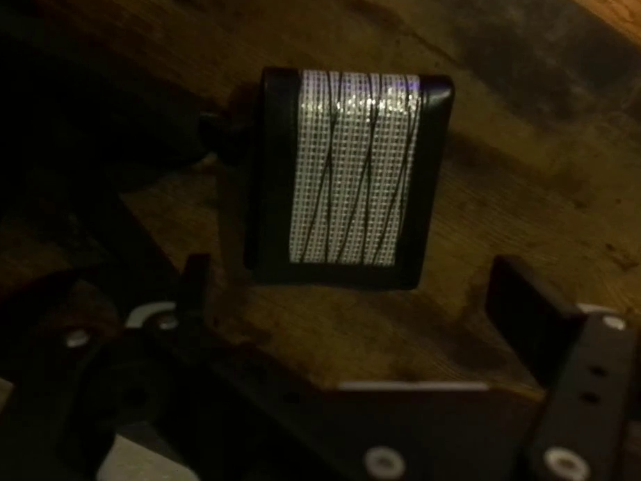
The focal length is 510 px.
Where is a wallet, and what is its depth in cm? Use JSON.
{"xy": [350, 175], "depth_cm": 24.8}
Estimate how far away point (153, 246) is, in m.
0.30
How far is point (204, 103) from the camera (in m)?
0.22
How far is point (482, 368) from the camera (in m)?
0.31
